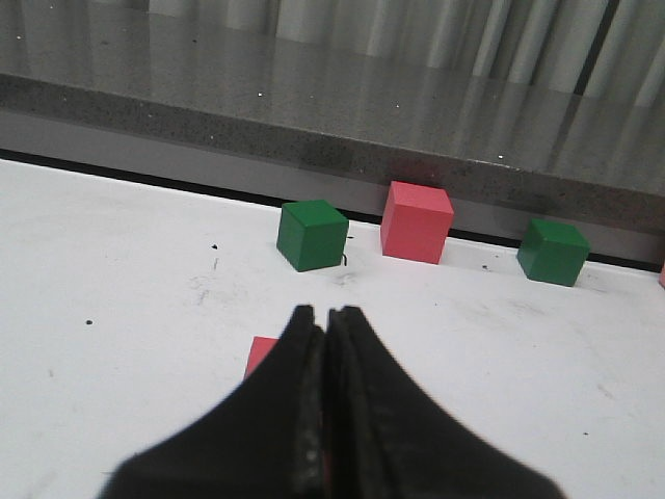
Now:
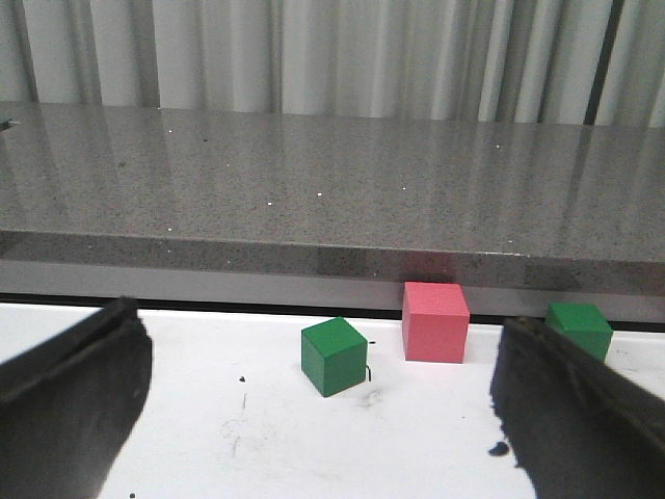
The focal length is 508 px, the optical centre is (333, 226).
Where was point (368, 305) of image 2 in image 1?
[349, 204]
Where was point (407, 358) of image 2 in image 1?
[384, 253]
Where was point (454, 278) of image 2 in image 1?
[440, 184]
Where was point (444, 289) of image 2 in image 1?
[429, 191]
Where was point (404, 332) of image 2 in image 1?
[384, 229]
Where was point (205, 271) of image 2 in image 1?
[185, 145]
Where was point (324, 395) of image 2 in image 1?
[298, 270]
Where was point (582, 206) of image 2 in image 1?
[570, 144]
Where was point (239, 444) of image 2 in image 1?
[207, 296]
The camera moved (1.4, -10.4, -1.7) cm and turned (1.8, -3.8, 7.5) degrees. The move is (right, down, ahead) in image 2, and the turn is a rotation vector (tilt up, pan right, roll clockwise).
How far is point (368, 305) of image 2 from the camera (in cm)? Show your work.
Same point in image 1: (349, 204)
Lens distortion: small
Corrected for the turn = (349, 204) rotated by (-1.8, 3.8, -7.5) degrees = (381, 216)
Disparity in y = 216 - 305 = -89 px
Pixels from centre = 216 - 226 = -10 px
Depth = (focal length · move down - pixels from centre · move ahead) / disparity = (508 · (-10.4) - (-10) · (-1.7)) / (-89) = (-5283.2 - 17) / (-89) = -5300.2 / (-89) = 59.6 cm
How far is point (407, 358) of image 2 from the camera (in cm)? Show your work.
Same point in image 1: (384, 253)
Lens distortion: small
Corrected for the turn = (384, 253) rotated by (-1.8, 3.8, -7.5) degrees = (423, 260)
Disparity in y = 260 - 358 = -98 px
Pixels from centre = 260 - 226 = 34 px
Depth = (focal length · move down - pixels from centre · move ahead) / disparity = (508 · (-10.4) - 34 · (-1.7)) / (-98) = (-5283.2 - (-57.8)) / (-98) = -5225.4 / (-98) = 53.3 cm
